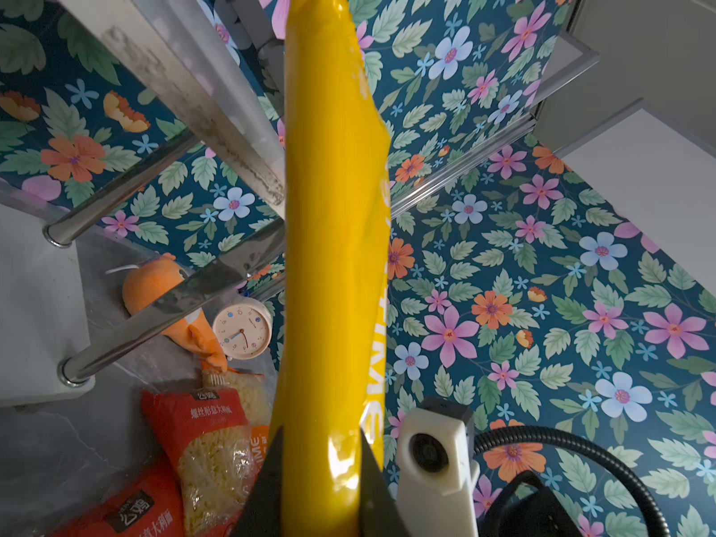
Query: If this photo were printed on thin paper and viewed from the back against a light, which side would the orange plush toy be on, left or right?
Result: right
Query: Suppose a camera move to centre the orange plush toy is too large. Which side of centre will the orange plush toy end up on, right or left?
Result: right
